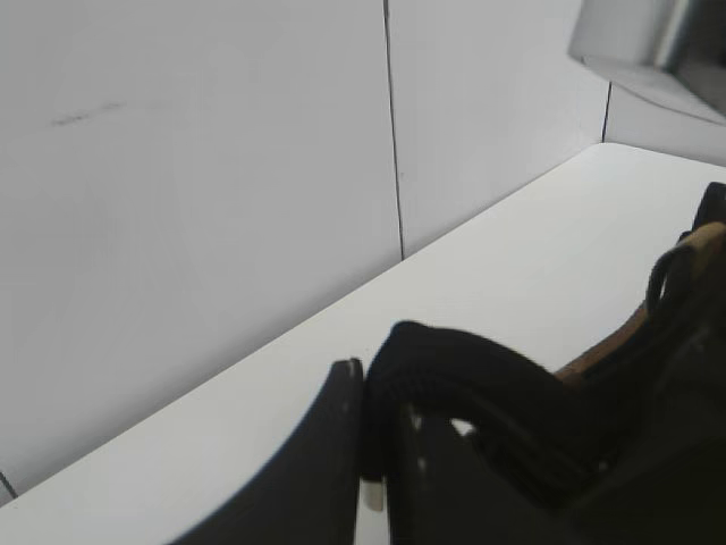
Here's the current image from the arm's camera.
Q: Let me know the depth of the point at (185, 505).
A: From the viewpoint of this photo, the point at (185, 505) is 360 millimetres away.
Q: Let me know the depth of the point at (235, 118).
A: From the viewpoint of this photo, the point at (235, 118) is 405 millimetres away.
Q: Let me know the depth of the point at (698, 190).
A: From the viewpoint of this photo, the point at (698, 190) is 636 millimetres away.
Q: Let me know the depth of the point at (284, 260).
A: From the viewpoint of this photo, the point at (284, 260) is 483 millimetres away.
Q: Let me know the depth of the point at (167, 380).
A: From the viewpoint of this photo, the point at (167, 380) is 445 millimetres away.
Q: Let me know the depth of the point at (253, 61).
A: From the viewpoint of this photo, the point at (253, 61) is 399 millimetres away.
